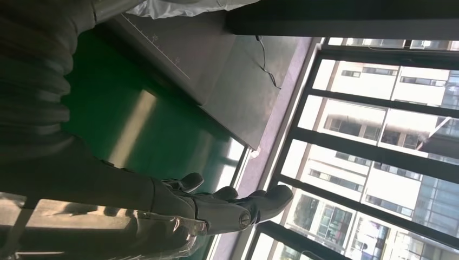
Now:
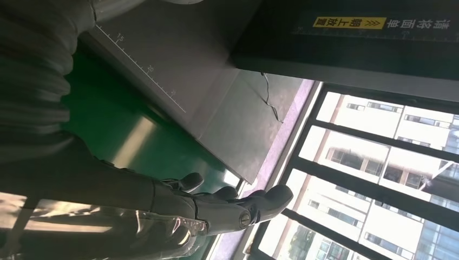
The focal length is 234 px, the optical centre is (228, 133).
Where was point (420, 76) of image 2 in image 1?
[409, 19]
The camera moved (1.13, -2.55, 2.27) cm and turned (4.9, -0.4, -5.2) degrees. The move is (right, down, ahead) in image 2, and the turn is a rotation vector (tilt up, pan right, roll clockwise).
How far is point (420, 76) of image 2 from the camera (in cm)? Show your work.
Match in image 1: (409, 19)
Lens distortion: small
With the camera's turn undone = (409, 19) rotated by (-4.9, 0.4, 5.2) degrees = (414, 58)
Disparity in y = 58 - 76 = -18 px
Pixels from centre = 58 - 133 = -75 px
Depth = (focal length * move down - pixels from centre * move ahead) / disparity = (234 * (-2.55) - (-75) * 2.27) / (-18) = (-596.7 - (-170.25)) / (-18) = -426.45 / (-18) = 23.7 cm
